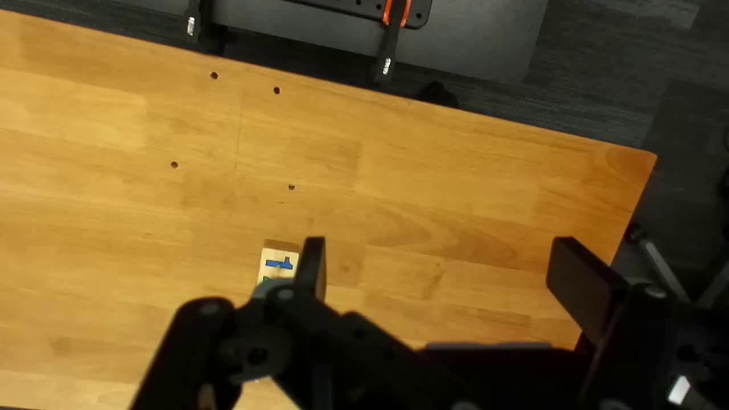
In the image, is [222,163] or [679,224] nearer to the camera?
[222,163]

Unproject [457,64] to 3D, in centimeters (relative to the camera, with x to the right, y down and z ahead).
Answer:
(12.5, -19.3, 56.7)

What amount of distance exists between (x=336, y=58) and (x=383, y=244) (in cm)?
83.6

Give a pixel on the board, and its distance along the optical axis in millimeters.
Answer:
(271,255), 615 millimeters

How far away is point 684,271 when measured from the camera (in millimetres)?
1631

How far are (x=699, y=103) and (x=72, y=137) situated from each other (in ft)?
5.85

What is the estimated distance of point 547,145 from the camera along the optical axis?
0.59 metres

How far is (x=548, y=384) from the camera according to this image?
85 millimetres

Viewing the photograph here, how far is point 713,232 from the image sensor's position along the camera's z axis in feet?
5.21

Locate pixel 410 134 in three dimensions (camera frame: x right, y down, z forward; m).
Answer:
(0.063, -0.099, 0.574)

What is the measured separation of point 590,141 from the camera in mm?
587

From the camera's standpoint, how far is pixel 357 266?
2.073 feet

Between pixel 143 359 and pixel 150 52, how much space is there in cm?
46.8

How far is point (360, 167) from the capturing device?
0.58m

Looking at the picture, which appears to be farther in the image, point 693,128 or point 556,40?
point 693,128

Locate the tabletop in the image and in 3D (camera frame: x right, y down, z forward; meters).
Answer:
[398,165], at (0.048, -0.057, 0.587)

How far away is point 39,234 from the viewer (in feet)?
1.95

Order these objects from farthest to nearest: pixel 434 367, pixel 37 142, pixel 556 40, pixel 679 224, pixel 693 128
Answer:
pixel 679 224
pixel 693 128
pixel 556 40
pixel 37 142
pixel 434 367

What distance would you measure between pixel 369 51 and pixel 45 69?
1.349 ft
